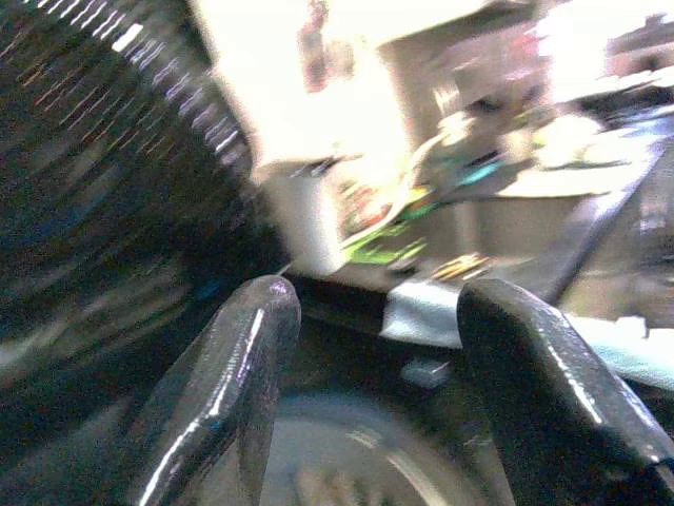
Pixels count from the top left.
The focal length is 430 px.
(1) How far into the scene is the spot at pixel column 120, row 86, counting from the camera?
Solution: 421 mm
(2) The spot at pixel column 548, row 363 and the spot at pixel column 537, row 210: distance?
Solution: 887 mm
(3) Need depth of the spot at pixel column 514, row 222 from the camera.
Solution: 855 mm
